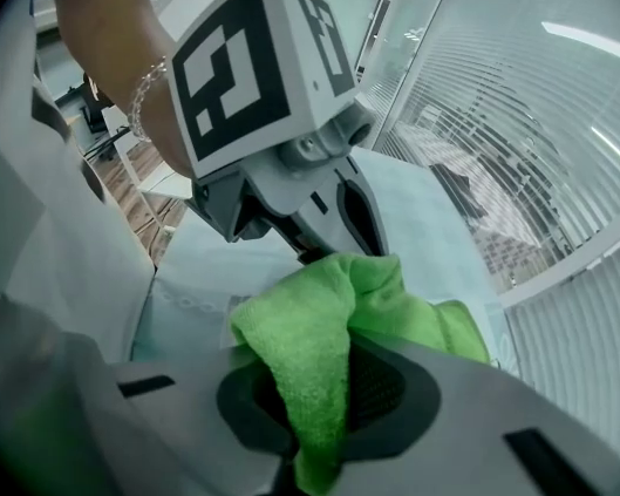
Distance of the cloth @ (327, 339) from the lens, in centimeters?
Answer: Roughly 8.4 cm.
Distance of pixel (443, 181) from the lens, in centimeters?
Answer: Roughly 48.9 cm.
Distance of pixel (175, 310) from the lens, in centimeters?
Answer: Roughly 17.4 cm.
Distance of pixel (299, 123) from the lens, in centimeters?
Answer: Roughly 4.4 cm.
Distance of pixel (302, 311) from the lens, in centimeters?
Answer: Roughly 8.9 cm.
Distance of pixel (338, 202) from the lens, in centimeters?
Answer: Roughly 10.1 cm.
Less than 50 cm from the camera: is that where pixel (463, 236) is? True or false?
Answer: True.
